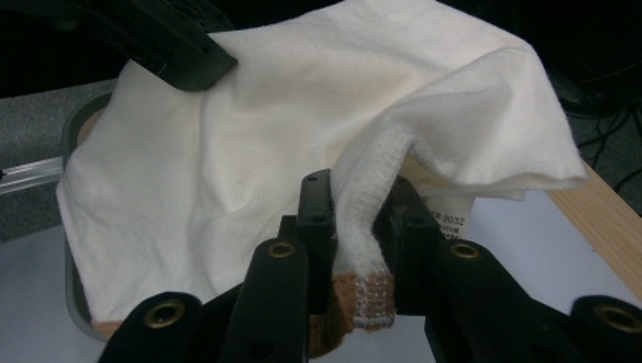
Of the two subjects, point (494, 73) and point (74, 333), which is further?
point (74, 333)

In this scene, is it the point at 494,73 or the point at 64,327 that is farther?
the point at 64,327

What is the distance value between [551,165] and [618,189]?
1.376m

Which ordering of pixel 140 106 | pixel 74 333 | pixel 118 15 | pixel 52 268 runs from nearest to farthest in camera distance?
pixel 118 15 < pixel 140 106 < pixel 74 333 < pixel 52 268

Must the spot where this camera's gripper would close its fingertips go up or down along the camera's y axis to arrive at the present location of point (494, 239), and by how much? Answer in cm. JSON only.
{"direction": "down", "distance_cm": 4.6}

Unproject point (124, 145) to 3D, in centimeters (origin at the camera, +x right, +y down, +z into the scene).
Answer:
(-6.9, -1.3, 11.5)

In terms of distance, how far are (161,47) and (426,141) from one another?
0.078 meters

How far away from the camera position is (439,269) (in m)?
0.068

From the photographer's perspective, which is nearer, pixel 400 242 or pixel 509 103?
pixel 400 242

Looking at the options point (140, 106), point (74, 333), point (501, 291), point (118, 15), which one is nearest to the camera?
point (501, 291)

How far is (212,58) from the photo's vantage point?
3.58 inches

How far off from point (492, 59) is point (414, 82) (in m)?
0.028

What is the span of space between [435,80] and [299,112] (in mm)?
48

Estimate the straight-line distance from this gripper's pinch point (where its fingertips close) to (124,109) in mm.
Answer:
95

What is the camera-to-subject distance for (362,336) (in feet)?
0.839

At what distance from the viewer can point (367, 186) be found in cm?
8.9

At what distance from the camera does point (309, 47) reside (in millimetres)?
116

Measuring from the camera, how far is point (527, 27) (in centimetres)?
113.5

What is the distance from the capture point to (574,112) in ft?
4.166

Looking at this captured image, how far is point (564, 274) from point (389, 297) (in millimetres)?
301

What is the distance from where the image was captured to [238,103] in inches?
4.45

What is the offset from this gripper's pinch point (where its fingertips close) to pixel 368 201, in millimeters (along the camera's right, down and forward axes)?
(4, -3, -24)

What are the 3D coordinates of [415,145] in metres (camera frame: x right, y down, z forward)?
(0.028, -0.011, 0.096)

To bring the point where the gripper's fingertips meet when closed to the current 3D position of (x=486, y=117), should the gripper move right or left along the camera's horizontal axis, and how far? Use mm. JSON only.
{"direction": "right", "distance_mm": 42}

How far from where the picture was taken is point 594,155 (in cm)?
117.1

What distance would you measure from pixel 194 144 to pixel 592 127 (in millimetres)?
1582

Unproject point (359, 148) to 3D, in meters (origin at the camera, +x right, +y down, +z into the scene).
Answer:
(0.012, -0.010, 0.097)
